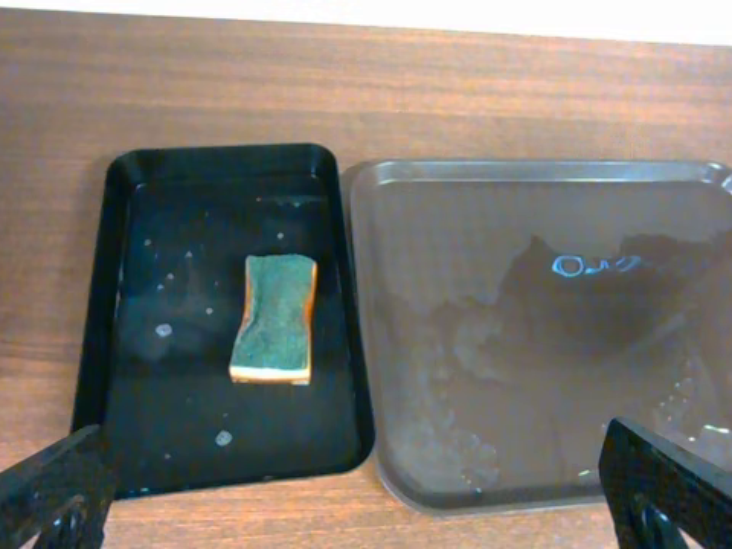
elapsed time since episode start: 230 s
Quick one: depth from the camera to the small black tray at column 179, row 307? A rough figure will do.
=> 38 centimetres.
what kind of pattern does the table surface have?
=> It has a brown wood-grain pattern running roughly side to side.
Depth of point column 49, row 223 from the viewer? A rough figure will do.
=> 41 centimetres.
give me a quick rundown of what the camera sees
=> Two trays sit side by side on a wood-grain surface, a black one on the left and a larger grey-brown one on the right. A sponge with a green top lies in the black tray, and the other tray is wet with a light blue scribble on it. Dark gripper fingers show at the bottom corners.
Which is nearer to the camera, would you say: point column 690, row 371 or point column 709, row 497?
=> Point column 709, row 497.
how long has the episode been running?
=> 230 s
